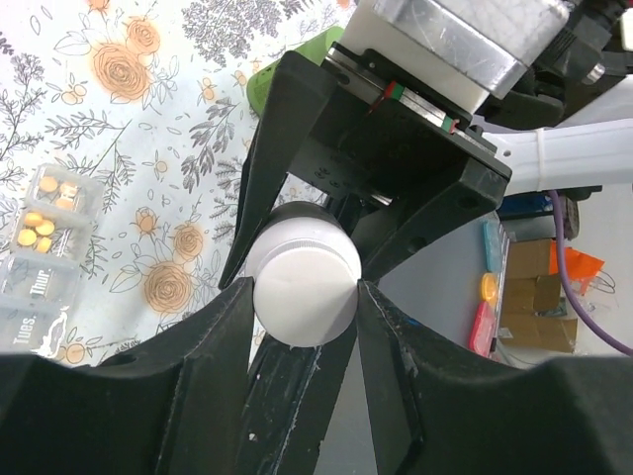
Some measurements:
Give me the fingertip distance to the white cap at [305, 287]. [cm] Approx. 0.3 cm.
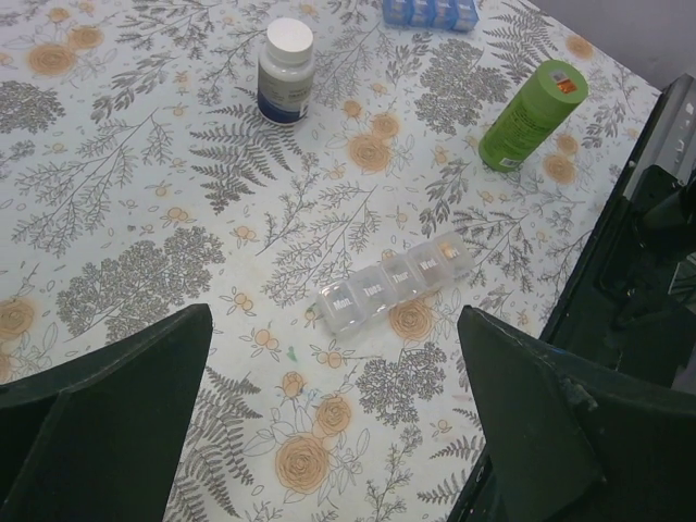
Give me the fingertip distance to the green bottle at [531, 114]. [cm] Approx. 32.8 cm.
